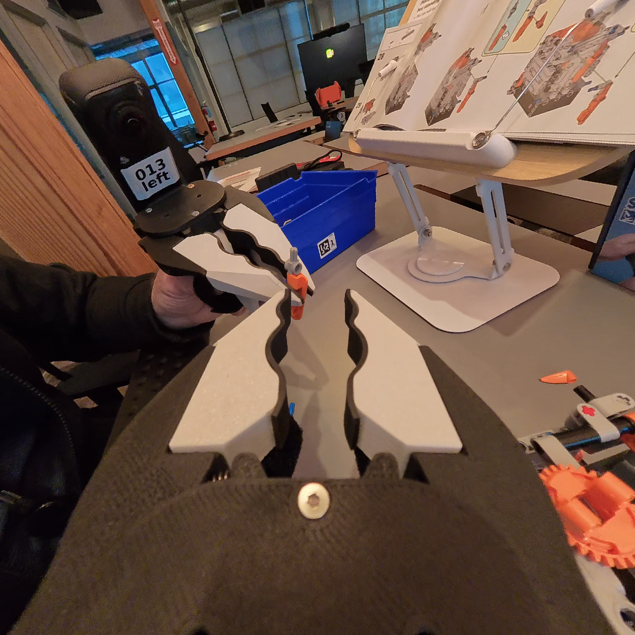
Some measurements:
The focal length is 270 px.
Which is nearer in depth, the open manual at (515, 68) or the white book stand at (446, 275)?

The open manual is nearer.

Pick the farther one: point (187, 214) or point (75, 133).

Point (75, 133), by depth.

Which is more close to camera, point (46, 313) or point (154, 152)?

Point (154, 152).

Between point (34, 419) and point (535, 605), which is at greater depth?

Farther: point (34, 419)

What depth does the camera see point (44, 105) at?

21.8 in.

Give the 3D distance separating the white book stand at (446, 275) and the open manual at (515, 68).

I get 8.1 in.

